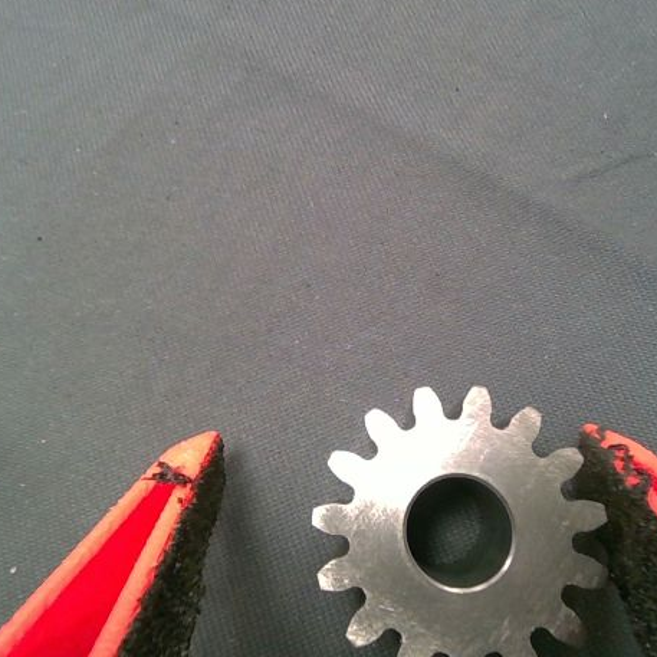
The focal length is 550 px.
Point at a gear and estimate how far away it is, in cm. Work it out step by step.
Pixel: (467, 614)
Opposite edges: (314, 521), (603, 521)
Span in pixels = 603 − 314 = 289 px
Real span ≈ 4.3 cm
Distance = focal length × real span ÷ span in pixels = 550 × 4.3 ÷ 289 = 8.2 cm
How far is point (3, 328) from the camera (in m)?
0.12
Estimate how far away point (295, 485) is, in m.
0.11
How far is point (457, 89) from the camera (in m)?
0.13
